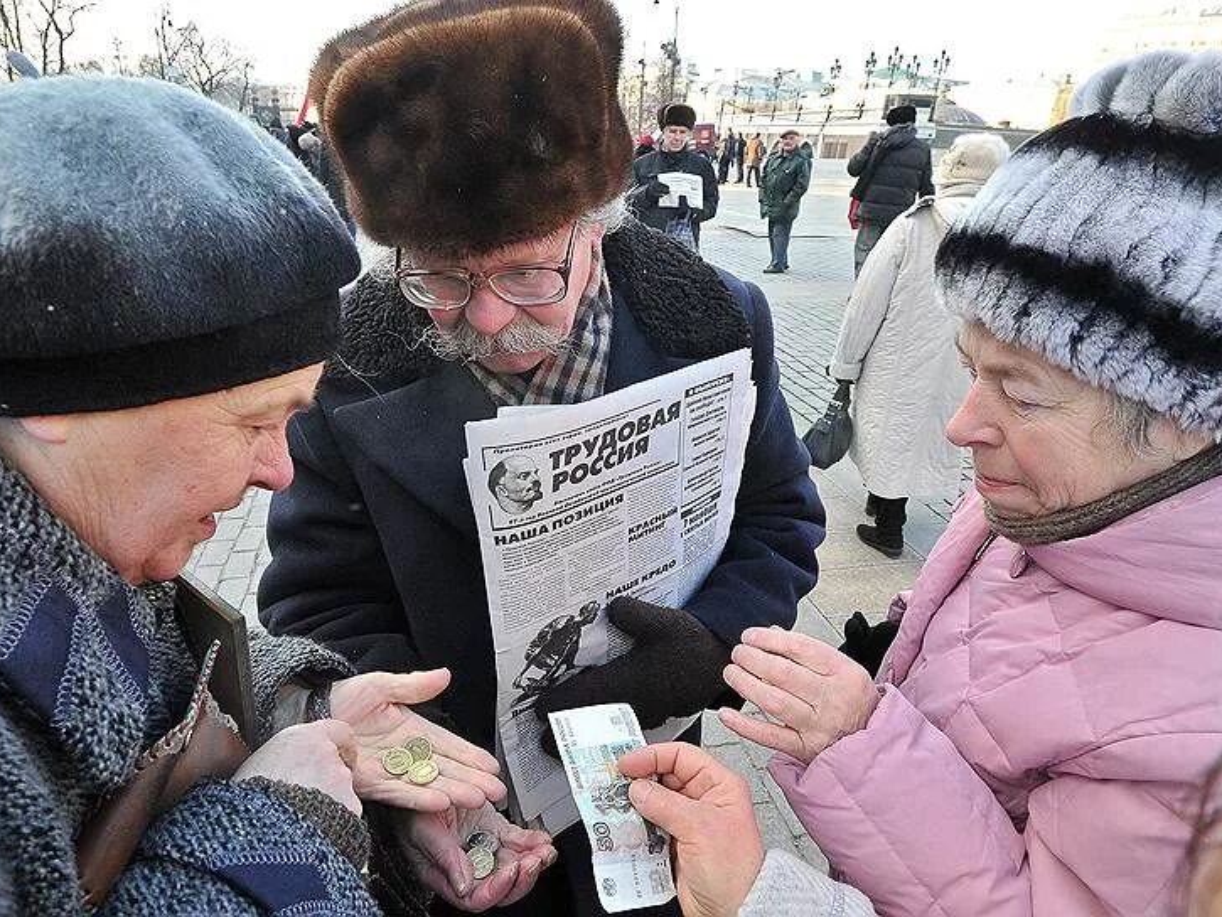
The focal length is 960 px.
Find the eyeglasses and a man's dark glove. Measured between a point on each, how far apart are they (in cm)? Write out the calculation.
Eyeglasses: at (499, 282), depth ≈ 74.9 cm
Man's dark glove: at (649, 666), depth ≈ 81.0 cm
Difference in the image plane ≈ 33.6 cm
Depth difference = 81.0 - 74.9 = 6.1 cm
Distance = sqrt(difference in the image plane^2 + depth difference^2) = sqrt(33.6^2 + 6.1^2) = 34.1 cm
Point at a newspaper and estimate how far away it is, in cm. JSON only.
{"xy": [597, 536], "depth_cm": 76.0}
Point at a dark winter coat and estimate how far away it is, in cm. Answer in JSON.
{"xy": [420, 506], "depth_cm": 77.3}
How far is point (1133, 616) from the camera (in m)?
0.591
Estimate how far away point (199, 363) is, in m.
0.485
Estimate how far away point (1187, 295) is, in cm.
59.0
